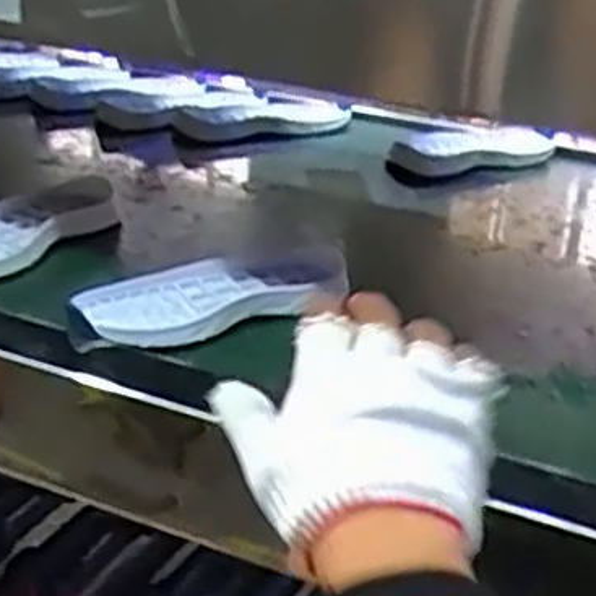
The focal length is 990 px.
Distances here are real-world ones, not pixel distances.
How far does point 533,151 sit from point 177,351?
54.6 cm

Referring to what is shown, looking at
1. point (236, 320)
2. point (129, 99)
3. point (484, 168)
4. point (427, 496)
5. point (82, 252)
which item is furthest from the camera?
point (129, 99)

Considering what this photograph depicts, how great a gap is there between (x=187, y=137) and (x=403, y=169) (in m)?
0.24

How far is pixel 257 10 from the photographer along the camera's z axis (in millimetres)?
613

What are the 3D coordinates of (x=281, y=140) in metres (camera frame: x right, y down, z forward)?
(-0.017, -0.164, 1.056)

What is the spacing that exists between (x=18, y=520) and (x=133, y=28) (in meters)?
0.50

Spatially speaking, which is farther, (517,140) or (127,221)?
(517,140)

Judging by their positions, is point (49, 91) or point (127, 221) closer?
point (127, 221)

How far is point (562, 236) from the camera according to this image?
0.84m

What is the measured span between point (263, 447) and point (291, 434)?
0.051 ft

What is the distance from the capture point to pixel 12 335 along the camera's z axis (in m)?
0.59

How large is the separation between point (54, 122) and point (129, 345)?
0.58 m

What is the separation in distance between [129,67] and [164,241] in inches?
18.45

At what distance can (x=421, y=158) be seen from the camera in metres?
0.97

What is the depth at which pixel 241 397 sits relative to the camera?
1.663 feet

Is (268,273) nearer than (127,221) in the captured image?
Yes

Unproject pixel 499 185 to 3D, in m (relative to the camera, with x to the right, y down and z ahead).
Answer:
(0.199, -0.109, 0.987)

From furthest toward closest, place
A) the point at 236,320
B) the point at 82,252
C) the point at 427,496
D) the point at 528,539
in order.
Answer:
1. the point at 82,252
2. the point at 236,320
3. the point at 528,539
4. the point at 427,496

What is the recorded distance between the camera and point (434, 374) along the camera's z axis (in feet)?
1.56

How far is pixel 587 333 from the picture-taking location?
0.68 metres

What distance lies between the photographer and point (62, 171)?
950mm

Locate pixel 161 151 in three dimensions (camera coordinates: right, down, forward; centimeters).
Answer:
(-14.6, -15.5, 107.4)

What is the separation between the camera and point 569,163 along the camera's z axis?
102.8cm
